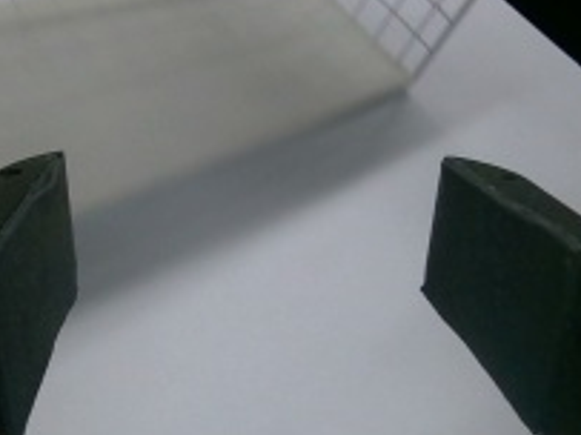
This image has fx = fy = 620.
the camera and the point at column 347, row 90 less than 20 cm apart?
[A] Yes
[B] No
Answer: B
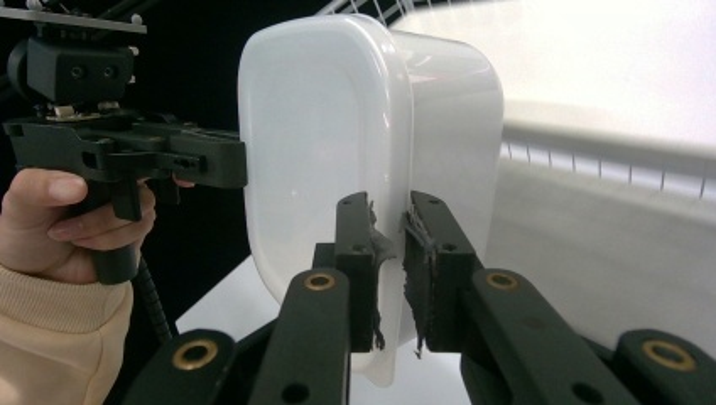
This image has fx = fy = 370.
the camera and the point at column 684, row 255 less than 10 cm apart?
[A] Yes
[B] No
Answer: B
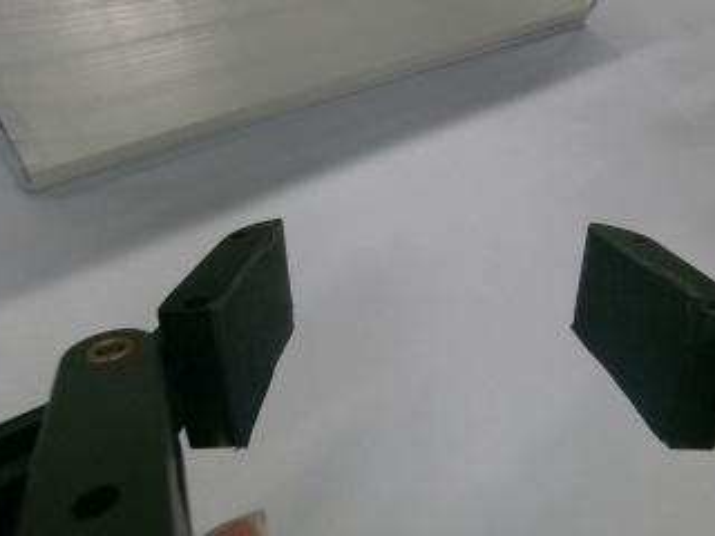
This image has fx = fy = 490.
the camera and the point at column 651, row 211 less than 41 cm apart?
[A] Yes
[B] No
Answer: A
